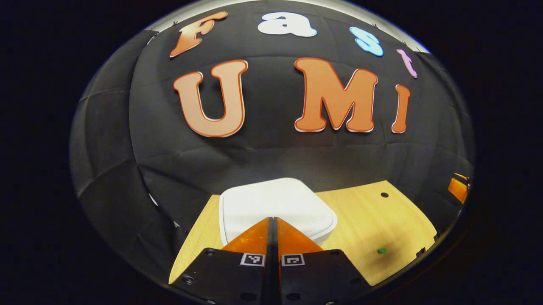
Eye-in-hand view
From the viewpoint of this photo, the white garbage bin at column 275, row 203 is 0.28 m away.
Of the spot at pixel column 269, row 106 and the spot at pixel column 246, row 150, the one nearer the lens is the spot at pixel column 269, row 106.
The camera sees the spot at pixel column 301, row 153 at a depth of 0.54 m.
In the comparison between the spot at pixel column 205, row 62 and the spot at pixel column 324, row 220, the closer to the camera is the spot at pixel column 324, row 220.
From the lens, the spot at pixel column 352, row 115 is about 0.45 m away.
From the lens, the spot at pixel column 296, row 137 is about 0.50 m away.
